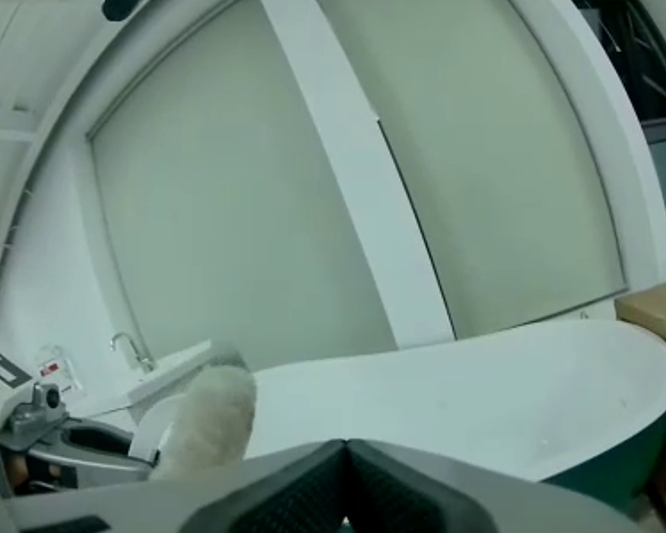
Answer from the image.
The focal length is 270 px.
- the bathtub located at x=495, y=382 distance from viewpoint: 626 mm.
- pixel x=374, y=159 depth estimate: 861 mm.
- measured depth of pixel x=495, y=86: 826 mm.
